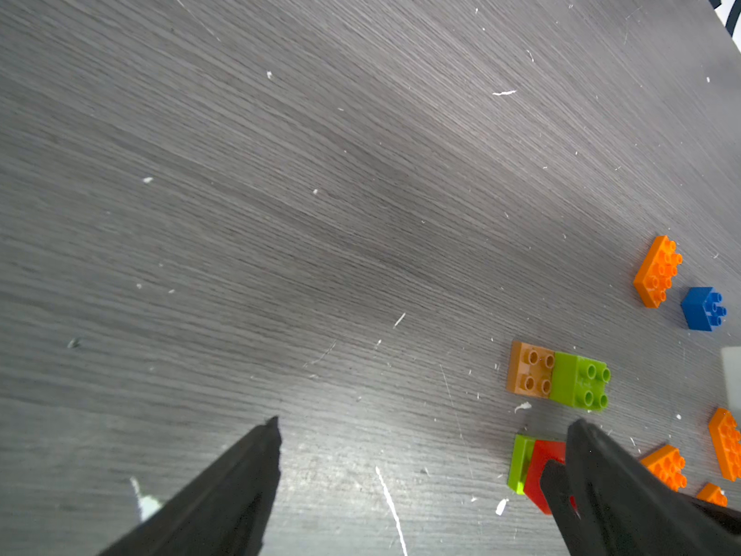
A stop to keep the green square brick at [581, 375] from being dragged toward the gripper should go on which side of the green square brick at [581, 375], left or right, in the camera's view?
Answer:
Left
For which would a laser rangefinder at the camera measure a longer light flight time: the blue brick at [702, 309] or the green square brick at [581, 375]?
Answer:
The blue brick
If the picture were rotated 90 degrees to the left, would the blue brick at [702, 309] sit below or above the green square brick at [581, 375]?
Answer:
Above
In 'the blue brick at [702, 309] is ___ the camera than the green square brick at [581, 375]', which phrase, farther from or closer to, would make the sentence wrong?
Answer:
Closer to
